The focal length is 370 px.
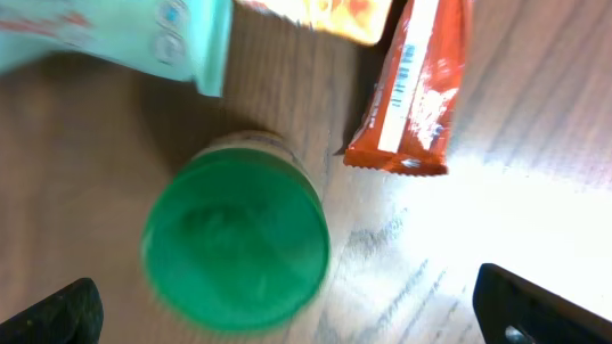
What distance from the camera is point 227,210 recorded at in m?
0.127

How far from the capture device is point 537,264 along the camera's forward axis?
234 mm

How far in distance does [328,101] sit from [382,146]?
38mm

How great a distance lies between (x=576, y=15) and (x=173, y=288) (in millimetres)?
238

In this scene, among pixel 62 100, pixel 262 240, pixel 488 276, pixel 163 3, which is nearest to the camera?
pixel 488 276

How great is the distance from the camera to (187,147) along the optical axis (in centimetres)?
20.1

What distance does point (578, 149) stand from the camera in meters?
0.219

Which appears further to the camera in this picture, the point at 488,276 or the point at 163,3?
the point at 163,3

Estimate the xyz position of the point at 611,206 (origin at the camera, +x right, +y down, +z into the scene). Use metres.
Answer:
(0.178, 0.020, 0.229)

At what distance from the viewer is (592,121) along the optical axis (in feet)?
0.709

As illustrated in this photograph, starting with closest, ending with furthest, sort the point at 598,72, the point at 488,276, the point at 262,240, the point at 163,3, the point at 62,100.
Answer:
the point at 488,276, the point at 262,240, the point at 163,3, the point at 62,100, the point at 598,72

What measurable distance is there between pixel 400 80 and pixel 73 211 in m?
0.192

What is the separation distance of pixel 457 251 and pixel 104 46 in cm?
21.9

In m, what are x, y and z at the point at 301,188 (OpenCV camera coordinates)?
(-0.002, 0.006, 0.127)

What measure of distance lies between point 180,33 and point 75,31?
48mm

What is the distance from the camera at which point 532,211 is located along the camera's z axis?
0.225 metres

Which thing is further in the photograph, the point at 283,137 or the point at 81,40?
the point at 283,137

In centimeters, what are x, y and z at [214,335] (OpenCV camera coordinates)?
(-5.7, 10.2, 22.8)

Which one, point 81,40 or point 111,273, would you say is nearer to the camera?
point 81,40

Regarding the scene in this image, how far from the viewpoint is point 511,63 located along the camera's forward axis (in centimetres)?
20.5

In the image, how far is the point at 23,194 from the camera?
19.8 centimetres

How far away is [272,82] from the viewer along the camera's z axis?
0.197m
